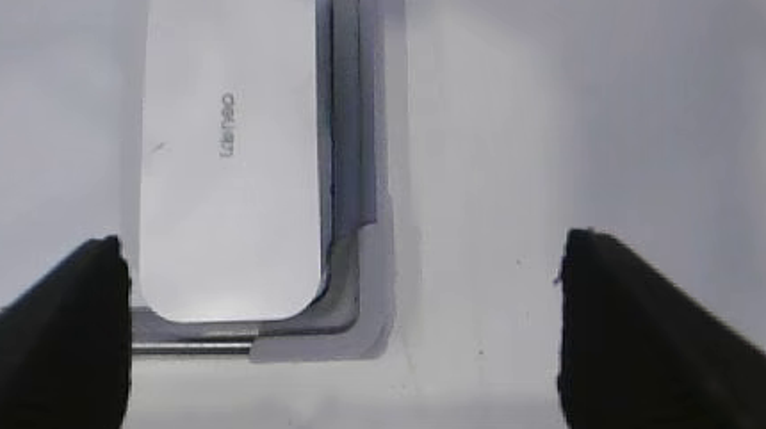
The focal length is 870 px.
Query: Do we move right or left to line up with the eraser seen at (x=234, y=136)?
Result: left
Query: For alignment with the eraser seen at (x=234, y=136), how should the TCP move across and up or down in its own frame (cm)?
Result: left by 3.4 cm and down by 5.9 cm
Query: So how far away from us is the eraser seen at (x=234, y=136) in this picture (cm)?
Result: about 29.9 cm
